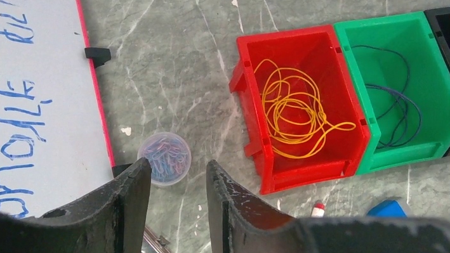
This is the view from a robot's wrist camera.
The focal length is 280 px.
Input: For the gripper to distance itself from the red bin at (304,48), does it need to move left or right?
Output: left
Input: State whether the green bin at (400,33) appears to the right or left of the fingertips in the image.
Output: right
